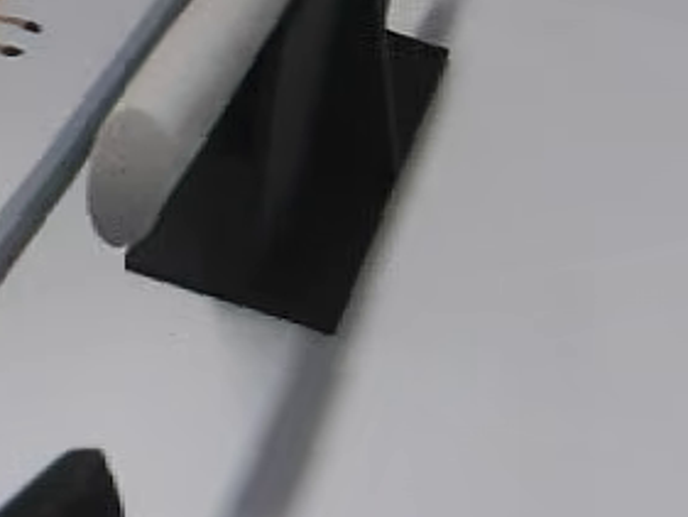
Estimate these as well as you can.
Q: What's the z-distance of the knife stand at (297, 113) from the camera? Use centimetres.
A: 37.6
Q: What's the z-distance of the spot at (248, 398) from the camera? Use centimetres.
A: 39.7
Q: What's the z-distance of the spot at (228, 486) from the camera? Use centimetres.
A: 37.6
